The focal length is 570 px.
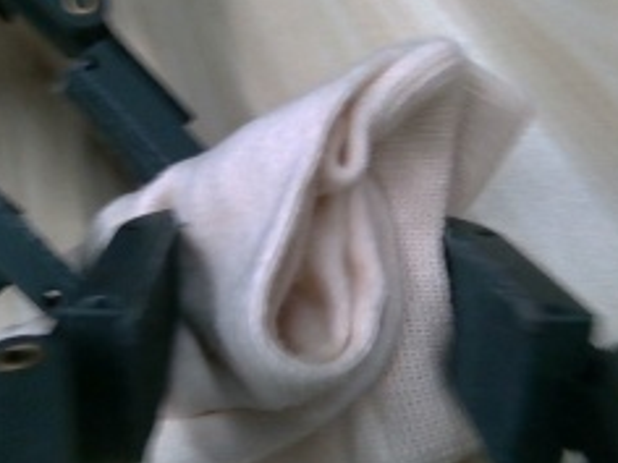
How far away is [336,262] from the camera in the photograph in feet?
0.27

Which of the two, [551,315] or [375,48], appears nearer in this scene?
[551,315]

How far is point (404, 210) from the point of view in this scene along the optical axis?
87 millimetres

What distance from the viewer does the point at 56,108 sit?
0.497 feet

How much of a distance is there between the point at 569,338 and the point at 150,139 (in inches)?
3.03

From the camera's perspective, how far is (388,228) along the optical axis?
0.282ft

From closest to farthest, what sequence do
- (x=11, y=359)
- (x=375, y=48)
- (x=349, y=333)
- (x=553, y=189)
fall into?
(x=11, y=359), (x=349, y=333), (x=553, y=189), (x=375, y=48)

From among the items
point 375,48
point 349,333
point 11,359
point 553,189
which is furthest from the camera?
point 375,48

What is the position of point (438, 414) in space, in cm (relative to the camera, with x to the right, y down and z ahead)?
(1.9, 2.7, 8.7)

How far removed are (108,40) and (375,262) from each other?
0.07 meters

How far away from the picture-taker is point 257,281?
0.247ft

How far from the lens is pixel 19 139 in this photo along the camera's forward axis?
0.15 metres

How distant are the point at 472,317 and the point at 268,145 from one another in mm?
37

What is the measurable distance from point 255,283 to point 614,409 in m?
0.04

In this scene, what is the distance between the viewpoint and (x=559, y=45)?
128mm

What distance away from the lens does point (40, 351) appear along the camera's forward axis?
0.06 metres

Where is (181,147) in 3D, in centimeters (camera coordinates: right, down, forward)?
(-2.5, -1.6, 10.8)

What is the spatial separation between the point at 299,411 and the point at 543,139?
76 millimetres

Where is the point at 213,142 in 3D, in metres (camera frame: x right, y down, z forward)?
(-0.023, -0.022, 0.136)

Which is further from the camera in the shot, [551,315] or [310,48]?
[310,48]

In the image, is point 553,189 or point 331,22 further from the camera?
point 331,22

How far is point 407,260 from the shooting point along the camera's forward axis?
88 millimetres

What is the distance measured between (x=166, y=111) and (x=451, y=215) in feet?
0.18
